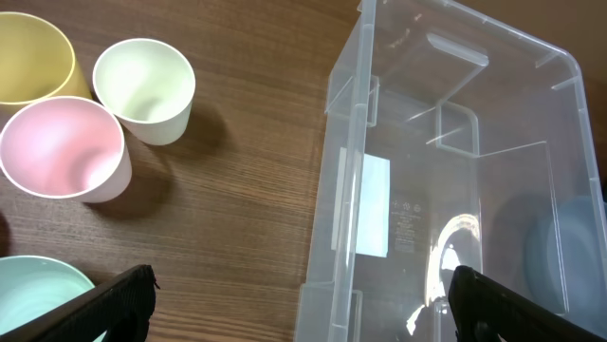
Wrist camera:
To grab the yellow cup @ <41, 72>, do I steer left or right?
left

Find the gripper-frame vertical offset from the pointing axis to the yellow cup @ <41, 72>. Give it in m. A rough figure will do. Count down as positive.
-0.03

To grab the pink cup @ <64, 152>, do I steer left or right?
left

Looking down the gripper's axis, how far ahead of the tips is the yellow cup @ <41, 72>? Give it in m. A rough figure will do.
0.22

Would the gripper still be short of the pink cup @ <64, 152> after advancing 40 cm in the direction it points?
no

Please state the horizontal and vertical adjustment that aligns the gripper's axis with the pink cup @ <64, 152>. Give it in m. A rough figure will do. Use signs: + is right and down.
[-0.21, 0.03]

